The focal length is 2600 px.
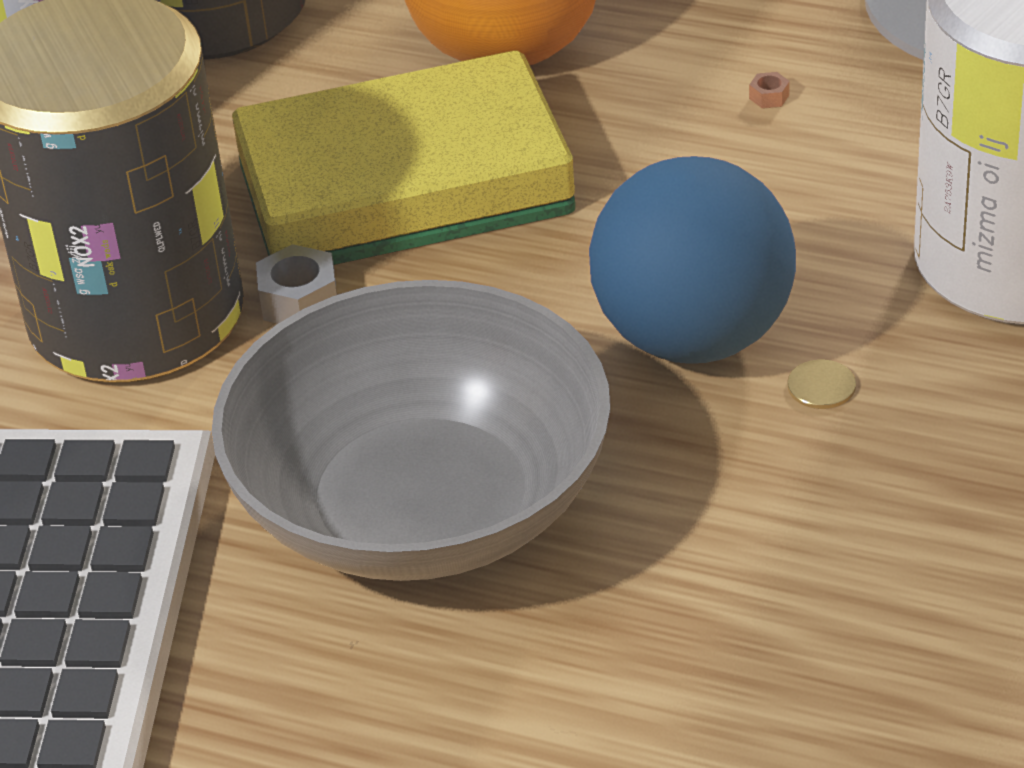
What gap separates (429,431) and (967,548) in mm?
173

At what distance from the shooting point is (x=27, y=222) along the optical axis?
815 mm

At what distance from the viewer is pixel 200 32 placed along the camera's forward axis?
3.208ft

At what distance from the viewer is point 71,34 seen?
0.815 meters

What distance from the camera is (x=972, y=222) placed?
826 millimetres

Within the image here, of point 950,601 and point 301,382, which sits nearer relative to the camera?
point 950,601

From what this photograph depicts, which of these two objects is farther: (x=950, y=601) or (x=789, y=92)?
(x=789, y=92)

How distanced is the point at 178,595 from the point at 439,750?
9.9cm

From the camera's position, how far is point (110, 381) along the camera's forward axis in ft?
2.796

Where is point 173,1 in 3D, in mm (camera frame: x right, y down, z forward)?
(-126, -143, 969)

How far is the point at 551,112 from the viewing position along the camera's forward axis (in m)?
0.915

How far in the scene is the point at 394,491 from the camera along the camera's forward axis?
806 mm

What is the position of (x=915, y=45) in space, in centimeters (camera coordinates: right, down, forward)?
(15.0, -12.6, 96.4)

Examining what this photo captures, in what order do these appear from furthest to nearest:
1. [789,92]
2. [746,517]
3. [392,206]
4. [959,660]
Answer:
[789,92] > [392,206] > [746,517] > [959,660]

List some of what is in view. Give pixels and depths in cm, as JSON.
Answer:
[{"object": "nut", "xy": [769, 90], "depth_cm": 94.4}, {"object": "sponge", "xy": [405, 159], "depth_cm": 89.7}]

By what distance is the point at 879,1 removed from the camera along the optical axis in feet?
3.236

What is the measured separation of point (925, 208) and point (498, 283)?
146mm

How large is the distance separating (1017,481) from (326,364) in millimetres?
219
